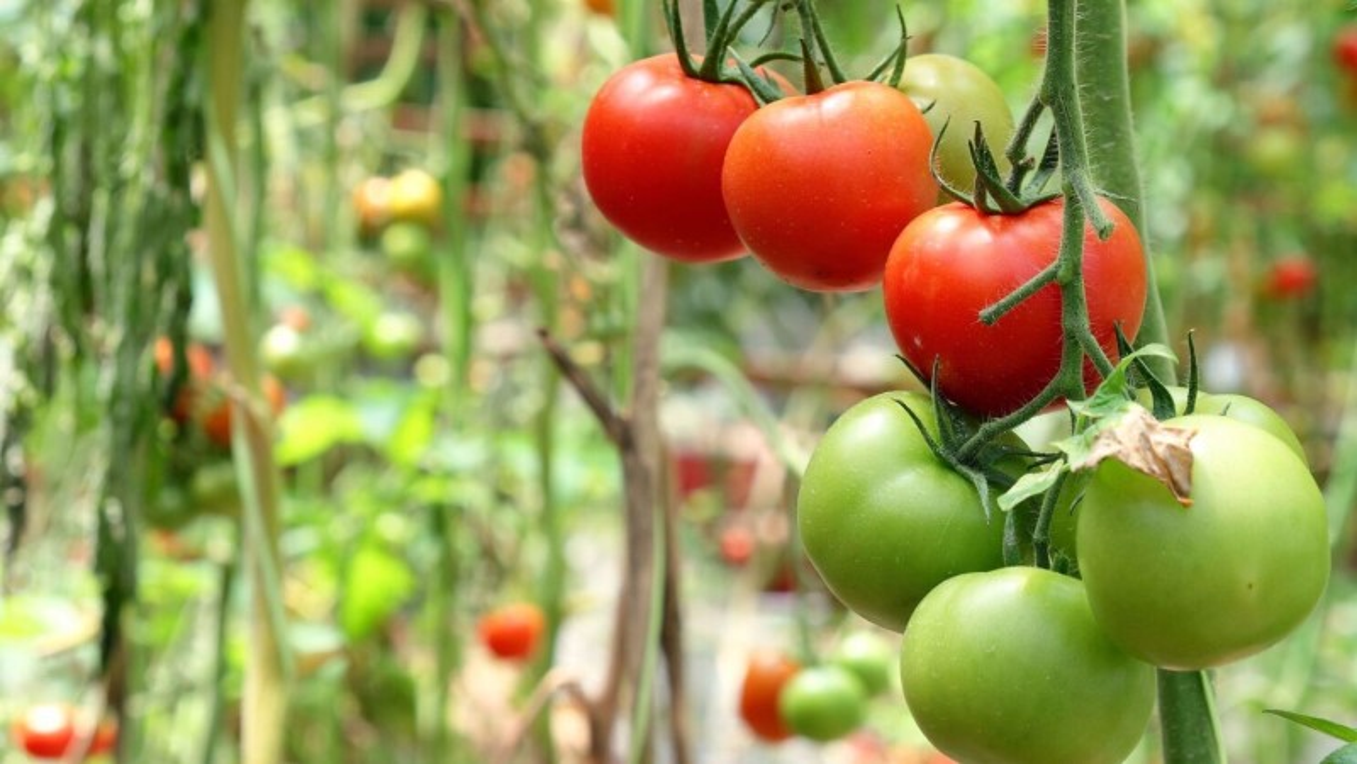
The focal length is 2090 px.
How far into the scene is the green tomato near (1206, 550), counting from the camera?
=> 20.7 inches
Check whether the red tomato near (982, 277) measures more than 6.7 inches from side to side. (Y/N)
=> N
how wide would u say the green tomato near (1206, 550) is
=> 2.5 inches
